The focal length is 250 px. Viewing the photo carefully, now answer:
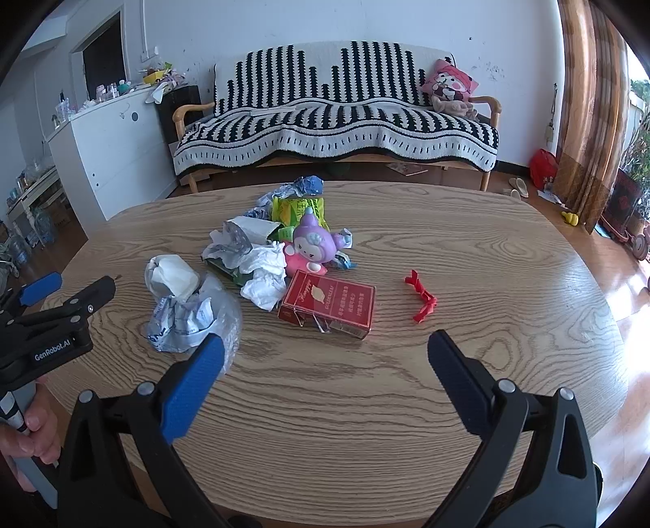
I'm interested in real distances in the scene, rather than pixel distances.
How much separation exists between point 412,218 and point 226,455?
408 mm

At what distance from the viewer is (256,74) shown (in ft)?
3.889

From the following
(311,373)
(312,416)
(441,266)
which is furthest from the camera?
(441,266)

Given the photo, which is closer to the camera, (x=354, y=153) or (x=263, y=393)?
(x=263, y=393)

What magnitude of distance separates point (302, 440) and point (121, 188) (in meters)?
1.596

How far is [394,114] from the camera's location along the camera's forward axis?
946 millimetres

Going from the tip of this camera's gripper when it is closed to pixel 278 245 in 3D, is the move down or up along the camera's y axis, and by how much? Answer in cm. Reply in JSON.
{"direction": "up", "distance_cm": 5.9}

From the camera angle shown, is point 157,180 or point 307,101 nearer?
point 307,101

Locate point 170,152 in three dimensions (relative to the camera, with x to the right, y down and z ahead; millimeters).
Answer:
(-1167, -854, 1454)

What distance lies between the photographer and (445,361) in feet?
0.289

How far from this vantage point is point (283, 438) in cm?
17.3

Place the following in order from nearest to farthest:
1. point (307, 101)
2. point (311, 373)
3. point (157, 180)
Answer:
1. point (311, 373)
2. point (307, 101)
3. point (157, 180)

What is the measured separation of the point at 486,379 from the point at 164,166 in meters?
2.008

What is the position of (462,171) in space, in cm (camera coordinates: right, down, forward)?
(105.0, -72.9, 161.6)

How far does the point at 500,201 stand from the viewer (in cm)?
43.8

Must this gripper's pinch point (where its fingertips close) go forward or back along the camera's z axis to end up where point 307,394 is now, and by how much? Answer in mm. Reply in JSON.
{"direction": "forward", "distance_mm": 73}

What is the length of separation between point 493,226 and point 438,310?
9.43 inches

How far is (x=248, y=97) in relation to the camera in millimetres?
1252

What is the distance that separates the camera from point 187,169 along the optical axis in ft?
3.497

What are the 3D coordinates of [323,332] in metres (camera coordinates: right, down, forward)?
(-0.003, 0.068, 0.249)

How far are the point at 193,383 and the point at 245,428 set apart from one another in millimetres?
144

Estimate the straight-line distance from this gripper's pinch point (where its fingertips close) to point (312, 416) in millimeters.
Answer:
110

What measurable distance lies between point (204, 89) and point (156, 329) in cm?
195.5

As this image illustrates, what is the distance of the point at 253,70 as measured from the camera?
1173 millimetres

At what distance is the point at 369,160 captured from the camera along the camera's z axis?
104.8 centimetres

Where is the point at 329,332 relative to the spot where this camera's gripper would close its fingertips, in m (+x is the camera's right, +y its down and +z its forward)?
(0.002, 0.032, 0.119)

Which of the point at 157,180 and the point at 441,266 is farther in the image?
the point at 157,180
